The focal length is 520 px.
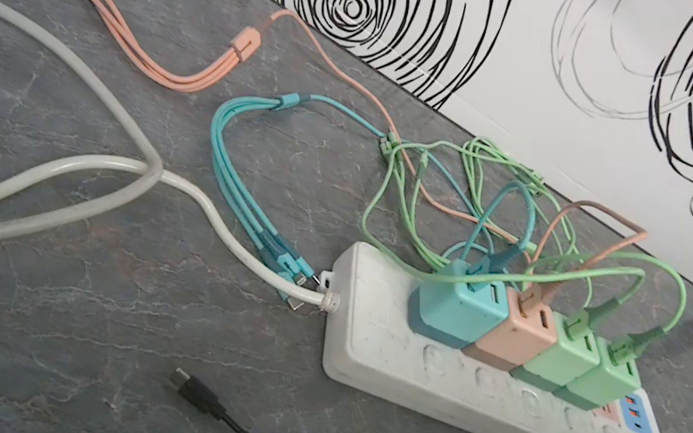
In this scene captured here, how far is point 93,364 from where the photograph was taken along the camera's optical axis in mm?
235

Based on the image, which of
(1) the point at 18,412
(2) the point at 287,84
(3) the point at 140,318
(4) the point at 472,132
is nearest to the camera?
(1) the point at 18,412

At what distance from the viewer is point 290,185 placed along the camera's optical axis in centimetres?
36.5

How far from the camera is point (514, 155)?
2.109 ft

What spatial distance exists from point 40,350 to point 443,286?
7.67 inches

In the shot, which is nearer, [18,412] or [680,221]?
[18,412]

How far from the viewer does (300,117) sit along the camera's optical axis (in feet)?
1.354

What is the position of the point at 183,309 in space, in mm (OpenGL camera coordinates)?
(-82, -44, -272)

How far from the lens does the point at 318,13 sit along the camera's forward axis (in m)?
0.539

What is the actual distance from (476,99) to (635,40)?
0.573ft

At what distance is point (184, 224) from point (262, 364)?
0.279 ft

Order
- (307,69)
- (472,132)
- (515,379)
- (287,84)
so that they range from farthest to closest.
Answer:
(472,132)
(307,69)
(287,84)
(515,379)

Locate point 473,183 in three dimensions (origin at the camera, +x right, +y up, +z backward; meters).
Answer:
(0.129, 0.031, -0.516)

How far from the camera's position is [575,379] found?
33.9cm

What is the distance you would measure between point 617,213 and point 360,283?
0.536 meters

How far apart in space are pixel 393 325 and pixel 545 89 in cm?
39.6

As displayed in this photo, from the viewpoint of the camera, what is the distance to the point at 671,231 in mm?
714

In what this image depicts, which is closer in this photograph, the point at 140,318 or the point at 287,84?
the point at 140,318

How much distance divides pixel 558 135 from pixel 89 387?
0.563 metres

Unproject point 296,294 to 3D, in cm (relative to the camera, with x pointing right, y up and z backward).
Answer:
(-2.8, -4.2, -30.4)

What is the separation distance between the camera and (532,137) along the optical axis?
626 mm

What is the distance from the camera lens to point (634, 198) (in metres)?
0.678

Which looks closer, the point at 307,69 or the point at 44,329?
the point at 44,329
